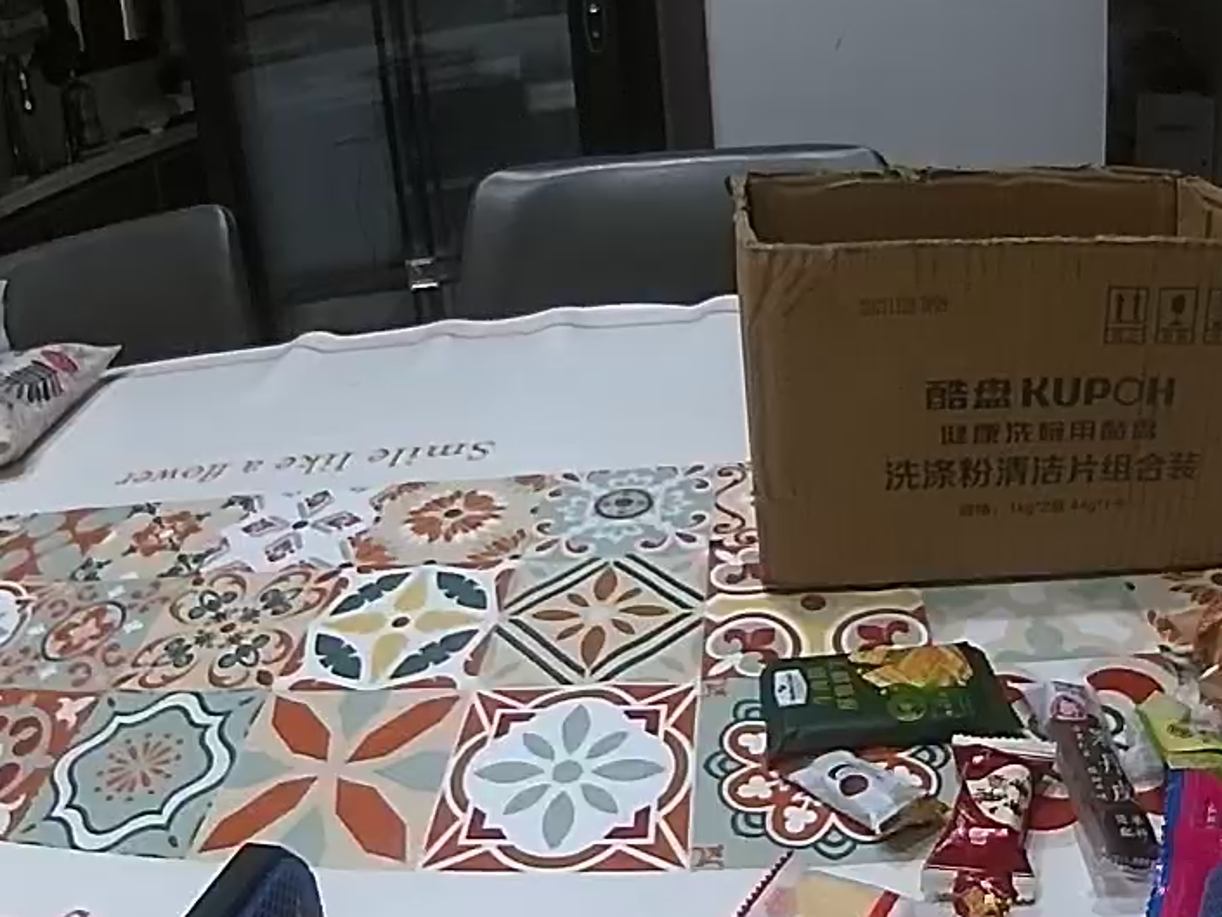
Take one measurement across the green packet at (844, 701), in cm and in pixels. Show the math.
Physical size ≈ 8.9 cm
Edge pixels: (759, 710), (1001, 685)
Size in the image = √((1001 - 759)² + (710 - 685)²) = 243 px
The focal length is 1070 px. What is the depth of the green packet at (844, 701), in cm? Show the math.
Depth = focal length · physical size / size in the image = 1070 · 8.9 / 243 = 39.2 cm
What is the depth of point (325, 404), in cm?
69.8
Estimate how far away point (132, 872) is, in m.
0.32
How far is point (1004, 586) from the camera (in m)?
0.45
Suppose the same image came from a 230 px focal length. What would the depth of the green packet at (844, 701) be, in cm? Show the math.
Depth = focal length · physical size / size in the image = 230 · 8.9 / 243 = 8.4 cm
